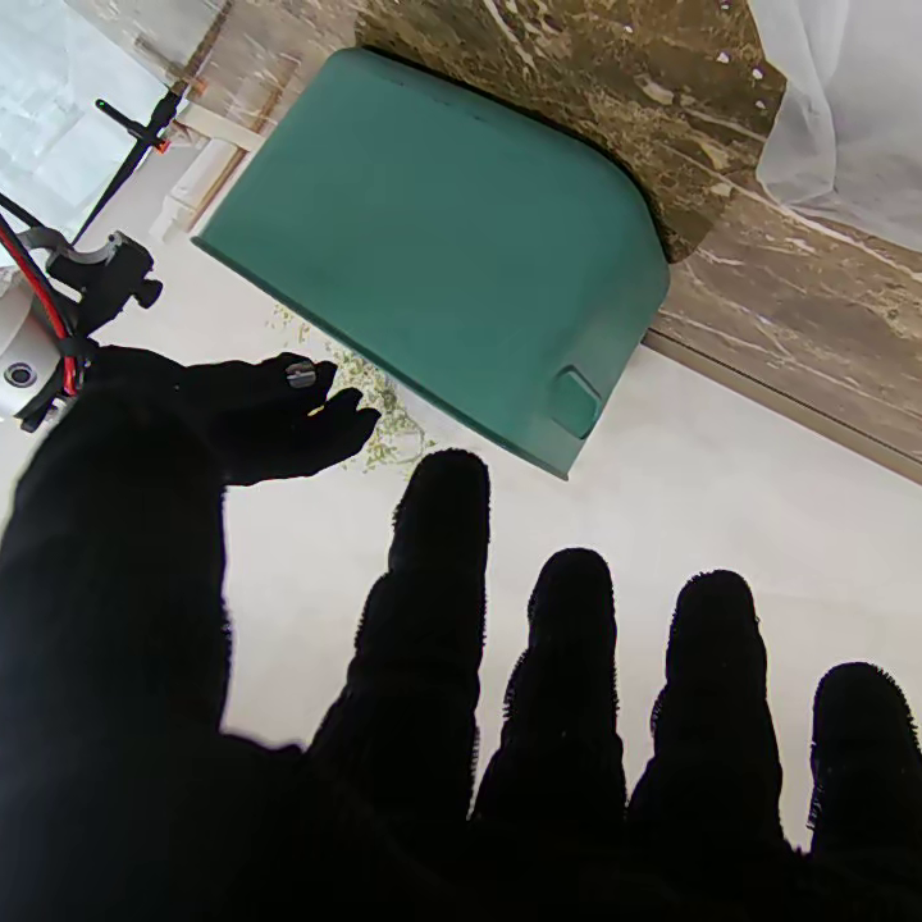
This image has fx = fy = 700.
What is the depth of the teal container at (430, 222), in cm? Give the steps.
Physical size ≈ 14.1 cm
Edges: (376, 363), (534, 120)
Size in pixels = √((534 - 376)² + (363 - 120)²) = 290 px
Depth = focal length × physical size / size in pixels = 700 × 14.1 / 290 = 34.0 cm
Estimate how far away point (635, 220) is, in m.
0.356
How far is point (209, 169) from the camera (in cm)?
100.9
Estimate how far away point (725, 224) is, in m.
0.340
